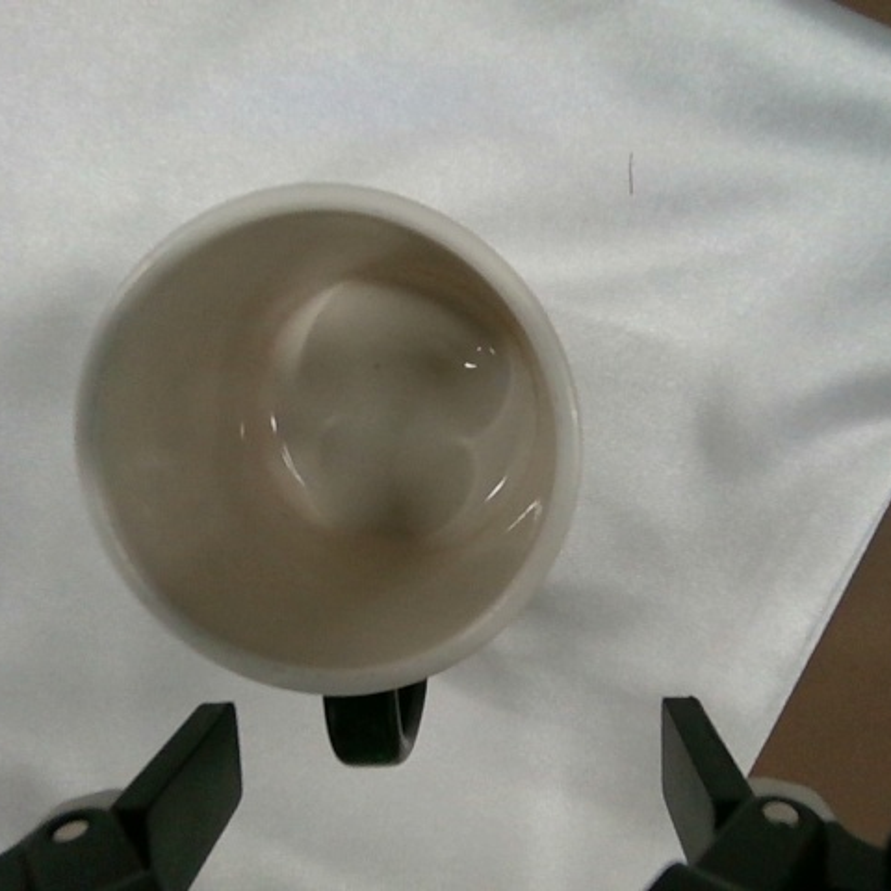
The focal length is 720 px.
Query: I need the cloth near (x=765, y=208) at the cup. Do I move it left or right in the picture?
Result: Left.
Query: width of the cup less than 6cm?
Result: Nope.
Query: With respect to the picture, does the cup head down or up to reach the cloth near (x=765, y=208)?
Result: Up.
